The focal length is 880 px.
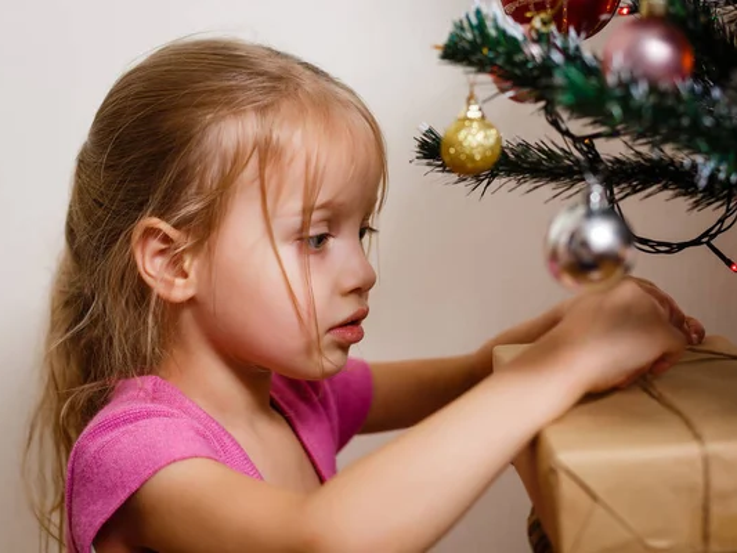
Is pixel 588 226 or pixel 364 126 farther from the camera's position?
pixel 364 126

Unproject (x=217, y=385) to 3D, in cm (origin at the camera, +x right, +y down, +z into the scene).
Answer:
(-13, 9, 74)

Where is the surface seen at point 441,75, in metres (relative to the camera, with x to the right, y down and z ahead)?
(0.08, -0.22, 0.94)

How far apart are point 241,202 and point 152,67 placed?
152 millimetres

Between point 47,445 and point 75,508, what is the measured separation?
15.4 inches

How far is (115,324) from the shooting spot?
2.41ft

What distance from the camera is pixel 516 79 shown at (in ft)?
1.44

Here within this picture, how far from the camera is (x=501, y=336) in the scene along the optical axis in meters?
0.84

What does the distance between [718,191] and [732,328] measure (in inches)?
20.3

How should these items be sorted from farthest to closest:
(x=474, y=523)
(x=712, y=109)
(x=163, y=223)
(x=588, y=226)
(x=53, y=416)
(x=474, y=523) > (x=53, y=416) > (x=163, y=223) > (x=712, y=109) > (x=588, y=226)

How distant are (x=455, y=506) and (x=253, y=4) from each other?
24.8 inches

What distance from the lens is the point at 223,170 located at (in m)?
0.68

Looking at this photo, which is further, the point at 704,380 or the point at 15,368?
the point at 15,368

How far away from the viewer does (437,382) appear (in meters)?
0.89

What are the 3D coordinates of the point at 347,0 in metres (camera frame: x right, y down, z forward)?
(-0.02, -0.29, 0.94)

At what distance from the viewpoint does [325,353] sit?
0.70m

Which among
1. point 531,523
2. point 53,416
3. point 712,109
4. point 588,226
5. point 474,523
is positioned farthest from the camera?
point 474,523

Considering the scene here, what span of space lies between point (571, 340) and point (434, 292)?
0.47 m

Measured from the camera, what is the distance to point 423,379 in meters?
0.90

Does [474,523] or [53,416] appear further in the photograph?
[474,523]

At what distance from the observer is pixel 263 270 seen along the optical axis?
67 cm

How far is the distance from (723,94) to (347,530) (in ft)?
1.03

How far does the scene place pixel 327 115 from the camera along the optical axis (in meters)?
0.70
